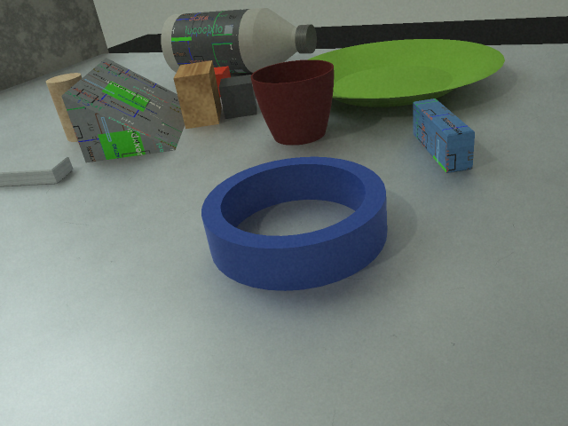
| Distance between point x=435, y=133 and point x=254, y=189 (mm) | 123mm |
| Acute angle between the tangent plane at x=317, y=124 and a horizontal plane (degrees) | 74 deg |
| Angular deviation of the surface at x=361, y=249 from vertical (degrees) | 0 deg |
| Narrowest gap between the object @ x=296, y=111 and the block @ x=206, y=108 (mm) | 56mm |
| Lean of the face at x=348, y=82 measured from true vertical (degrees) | 90 deg |
